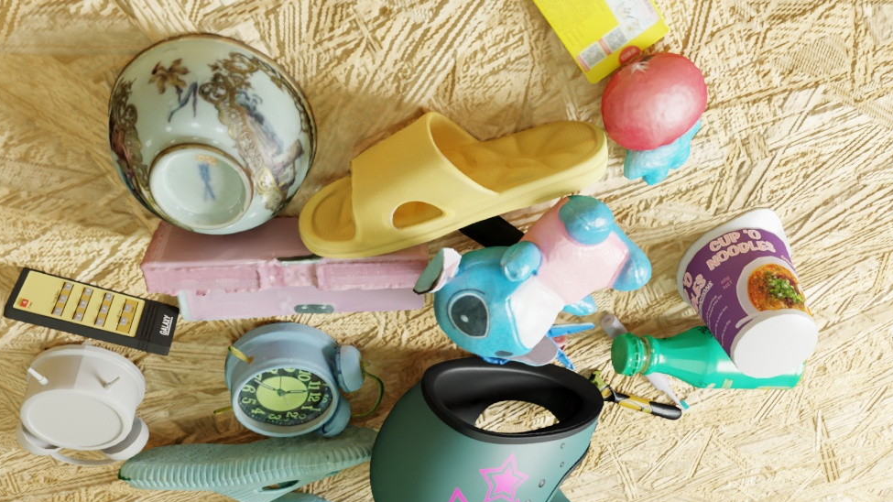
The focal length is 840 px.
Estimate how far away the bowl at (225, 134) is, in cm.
65.0
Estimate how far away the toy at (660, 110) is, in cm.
71.0
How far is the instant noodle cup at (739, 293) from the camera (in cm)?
82.3
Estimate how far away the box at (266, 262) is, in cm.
74.9
